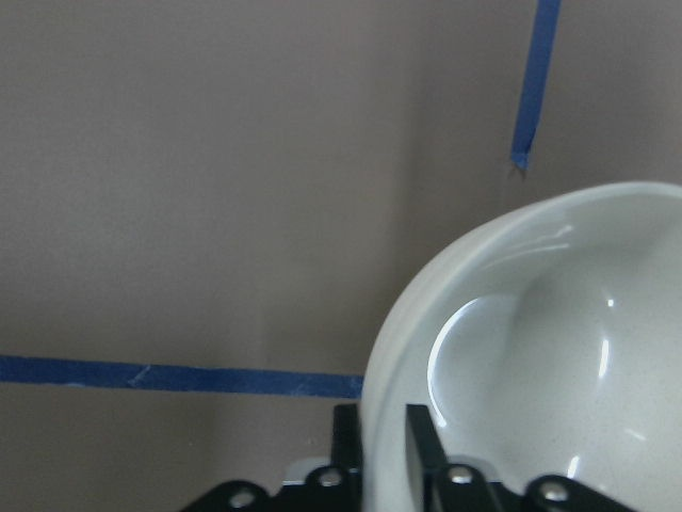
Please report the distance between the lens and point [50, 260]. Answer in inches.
6.9 inches

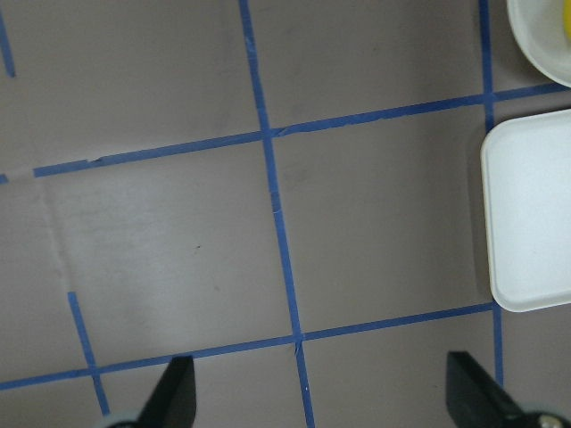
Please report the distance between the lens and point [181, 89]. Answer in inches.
16.8 inches

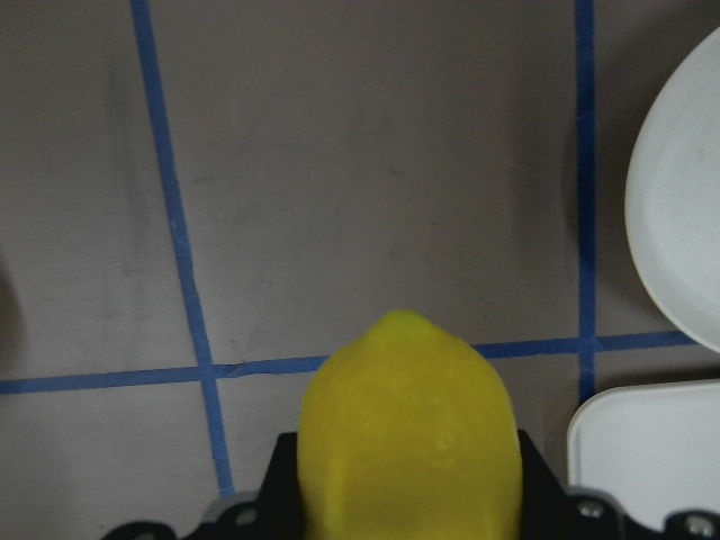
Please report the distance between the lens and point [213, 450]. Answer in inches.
13.6 inches

